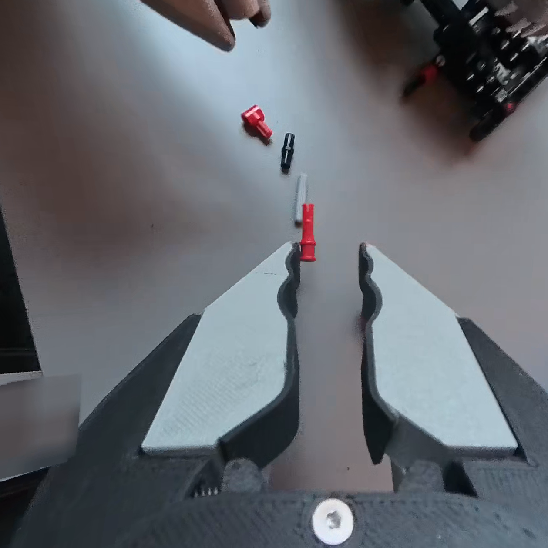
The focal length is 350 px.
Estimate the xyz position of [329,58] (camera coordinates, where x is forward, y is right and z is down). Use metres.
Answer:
(0.182, 0.031, -0.112)

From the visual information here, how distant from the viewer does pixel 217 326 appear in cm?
9.4

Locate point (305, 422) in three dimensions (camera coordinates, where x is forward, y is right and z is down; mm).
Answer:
(153, 16, 66)

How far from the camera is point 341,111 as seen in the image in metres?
0.178

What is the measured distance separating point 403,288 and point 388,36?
0.530ft

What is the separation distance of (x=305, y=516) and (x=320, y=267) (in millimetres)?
122

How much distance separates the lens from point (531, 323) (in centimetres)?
16.3

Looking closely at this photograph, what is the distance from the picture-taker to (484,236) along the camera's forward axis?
0.559 ft

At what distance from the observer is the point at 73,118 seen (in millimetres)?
171

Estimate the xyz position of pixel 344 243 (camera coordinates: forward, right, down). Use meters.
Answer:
(0.167, 0.036, -0.015)

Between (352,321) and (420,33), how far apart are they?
0.544 ft

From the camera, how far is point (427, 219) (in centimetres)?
17.1

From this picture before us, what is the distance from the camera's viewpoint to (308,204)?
158 millimetres

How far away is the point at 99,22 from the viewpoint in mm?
179

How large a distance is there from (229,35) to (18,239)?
0.120 metres

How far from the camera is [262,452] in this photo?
0.071 metres

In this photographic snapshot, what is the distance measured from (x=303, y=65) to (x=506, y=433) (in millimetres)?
185
